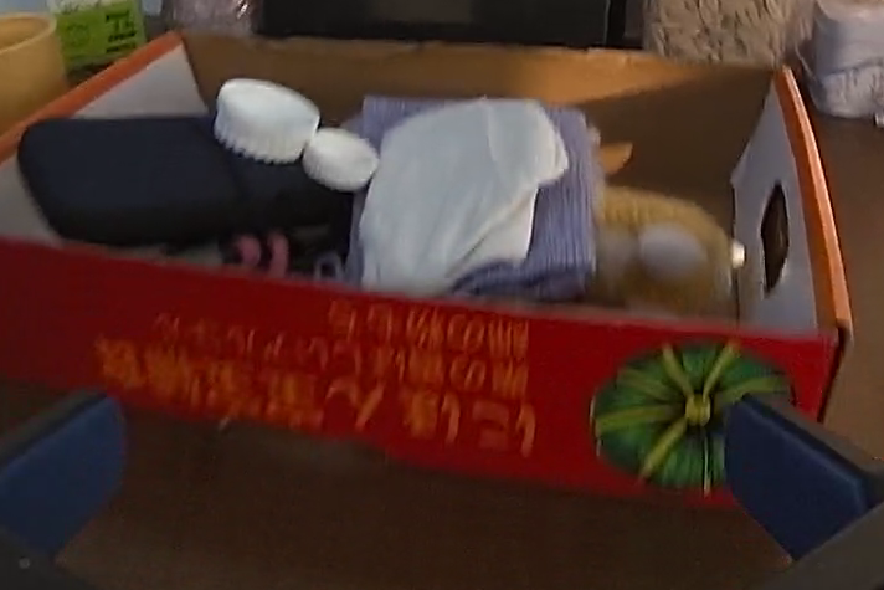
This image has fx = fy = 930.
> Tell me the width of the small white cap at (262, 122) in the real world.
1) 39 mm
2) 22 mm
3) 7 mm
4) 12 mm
1
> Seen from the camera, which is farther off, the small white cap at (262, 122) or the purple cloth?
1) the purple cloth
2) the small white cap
2
